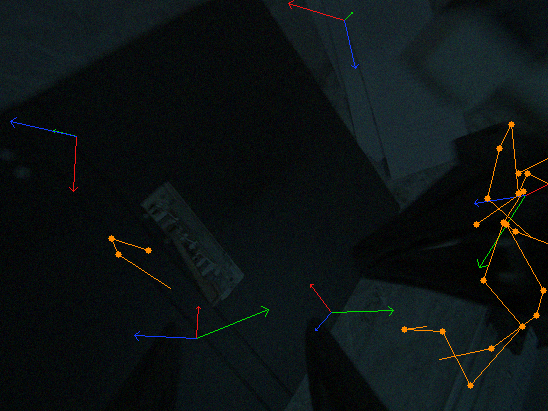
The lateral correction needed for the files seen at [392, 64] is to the right.
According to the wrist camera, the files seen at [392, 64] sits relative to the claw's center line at 64mm up.
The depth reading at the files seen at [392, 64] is 367mm.
